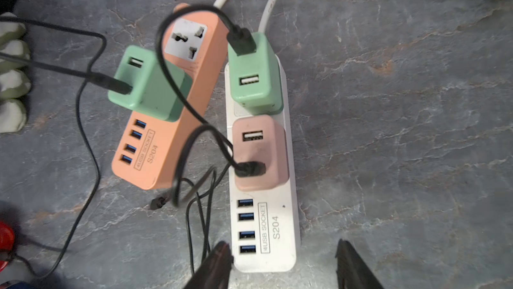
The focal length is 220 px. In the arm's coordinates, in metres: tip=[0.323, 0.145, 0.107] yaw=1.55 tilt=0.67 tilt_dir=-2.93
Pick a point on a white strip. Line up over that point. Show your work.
White strip: pixel (281, 222)
Where the gripper would land: (298, 223)
Error right in the picture ≈ -0.012 m
Error up in the picture ≈ 0.001 m
Picture right, in the arm's axes = (cos(yaw), sin(yaw)) = (cos(1.55), sin(1.55)) = (0.021, 1.000)
Picture up, in the arm's axes = (-sin(yaw), cos(yaw)) = (-1.000, 0.021)
Move = error right × picture right + error up × picture up = -0.012 × (0.021, 1.000) + 0.001 × (-1.000, 0.021) = (-0.001, -0.012) m
Target = tip + move = (0.323, 0.145) + (-0.001, -0.012) = (0.322, 0.133) m
Distance to move = √((-0.001)² + (-0.012)²) = 0.012 m
Lined up before moving (within 0.02 m)? 0.012 < 0.02, so yes
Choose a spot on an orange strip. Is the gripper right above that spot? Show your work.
Orange strip: pixel (172, 151)
Where the gripper would land: (298, 223)
Error right in the picture ≈ -0.111 m
Error up in the picture ≈ 0.051 m
Picture right, in the arm's axes = (cos(yaw), sin(yaw)) = (cos(1.55), sin(1.55)) = (0.021, 1.000)
Picture up, in the arm's axes = (-sin(yaw), cos(yaw)) = (-1.000, 0.021)
Move = error right × picture right + error up × picture up = -0.111 × (0.021, 1.000) + 0.051 × (-1.000, 0.021) = (-0.053, -0.110) m
Target = tip + move = (0.323, 0.145) + (-0.053, -0.110) = (0.270, 0.035) m
Distance to move = √((-0.053)² + (-0.110)²) = 0.122 m
Lined up (within 0.02 m)? 0.122 ≥ 0.02, so no
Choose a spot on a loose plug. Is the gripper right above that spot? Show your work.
Loose plug: pixel (158, 202)
Where the gripper would land: (298, 223)
Error right in the picture ≈ -0.131 m
Error up in the picture ≈ 0.008 m
Picture right, in the arm's axes = (cos(yaw), sin(yaw)) = (cos(1.55), sin(1.55)) = (0.021, 1.000)
Picture up, in the arm's axes = (-sin(yaw), cos(yaw)) = (-1.000, 0.021)
Move = error right × picture right + error up × picture up = -0.131 × (0.021, 1.000) + 0.008 × (-1.000, 0.021) = (-0.011, -0.131) m
Target = tip + move = (0.323, 0.145) + (-0.011, -0.131) = (0.312, 0.014) m
Distance to move = √((-0.011)² + (-0.131)²) = 0.131 m
Lined up (within 0.02 m)? 0.131 ≥ 0.02, so no
